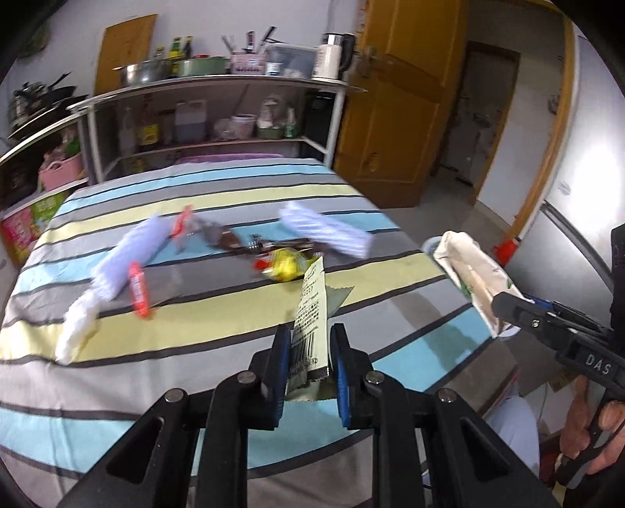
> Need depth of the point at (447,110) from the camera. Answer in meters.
1.153
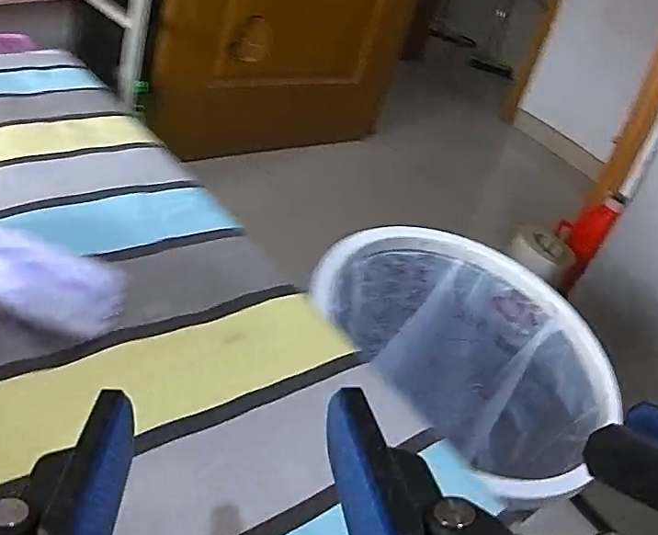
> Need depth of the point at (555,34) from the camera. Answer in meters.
2.311
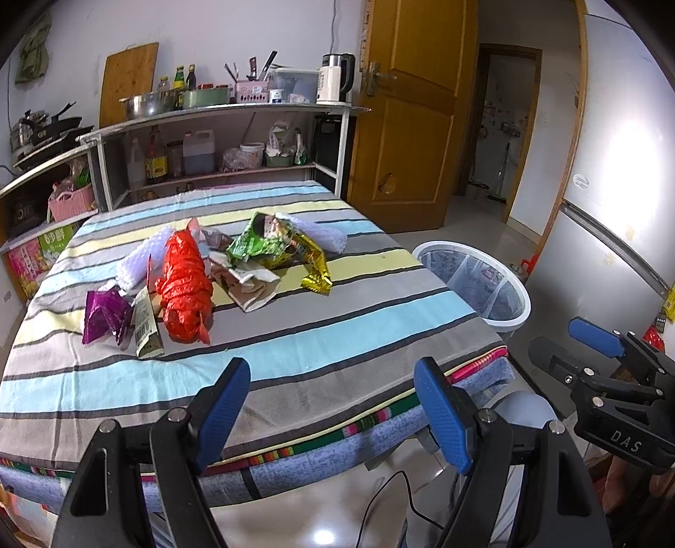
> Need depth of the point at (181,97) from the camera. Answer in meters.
0.792
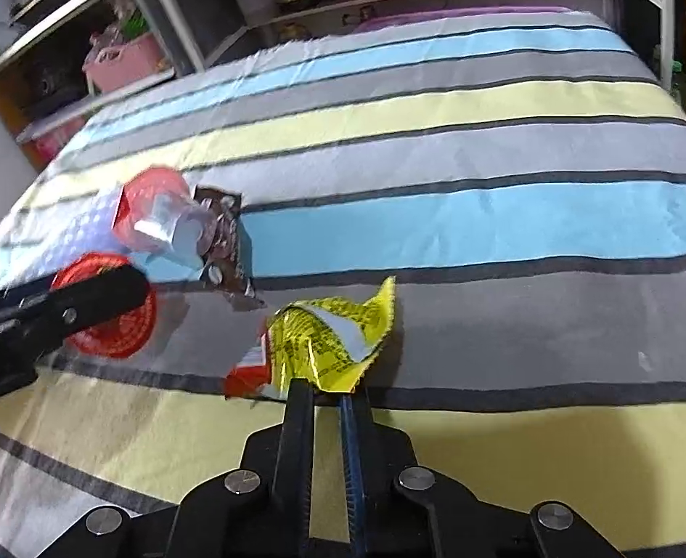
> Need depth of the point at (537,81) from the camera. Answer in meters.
0.242
